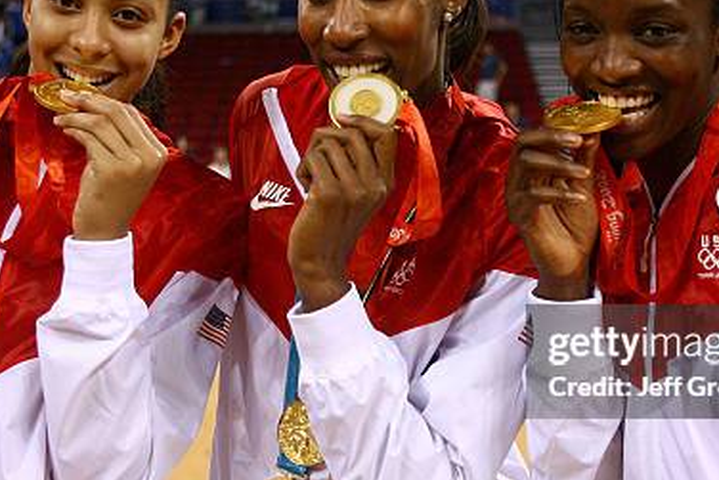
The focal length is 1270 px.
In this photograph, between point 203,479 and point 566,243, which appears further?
point 203,479

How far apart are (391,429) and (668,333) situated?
1.14 feet

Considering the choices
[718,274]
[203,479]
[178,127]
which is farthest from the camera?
[178,127]

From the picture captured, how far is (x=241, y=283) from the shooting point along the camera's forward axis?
1768mm

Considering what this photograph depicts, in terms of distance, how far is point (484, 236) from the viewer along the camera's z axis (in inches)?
65.8

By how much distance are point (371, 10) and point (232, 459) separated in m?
0.62

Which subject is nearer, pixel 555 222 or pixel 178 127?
pixel 555 222

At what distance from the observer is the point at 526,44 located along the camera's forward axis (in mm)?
14976

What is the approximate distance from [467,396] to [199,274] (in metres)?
0.40

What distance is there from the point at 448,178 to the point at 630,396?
39 cm

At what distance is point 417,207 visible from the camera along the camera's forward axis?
5.20 feet

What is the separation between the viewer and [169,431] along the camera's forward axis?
1.64m

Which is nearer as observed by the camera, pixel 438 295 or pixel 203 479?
pixel 438 295

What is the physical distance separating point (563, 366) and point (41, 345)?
61 cm

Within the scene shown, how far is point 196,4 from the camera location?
15226mm

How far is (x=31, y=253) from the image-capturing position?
62.7 inches

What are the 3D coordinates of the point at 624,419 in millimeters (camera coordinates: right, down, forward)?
(321, 218, 1525)

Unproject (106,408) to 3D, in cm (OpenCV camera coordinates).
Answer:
(-30, 20, 150)

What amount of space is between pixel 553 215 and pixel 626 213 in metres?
0.10

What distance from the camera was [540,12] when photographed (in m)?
14.9

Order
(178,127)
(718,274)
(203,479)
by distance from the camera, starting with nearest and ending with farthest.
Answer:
(718,274) < (203,479) < (178,127)

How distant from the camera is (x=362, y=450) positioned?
1.46m

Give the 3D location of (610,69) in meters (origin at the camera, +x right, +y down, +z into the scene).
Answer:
(0.30, -0.20, 1.50)
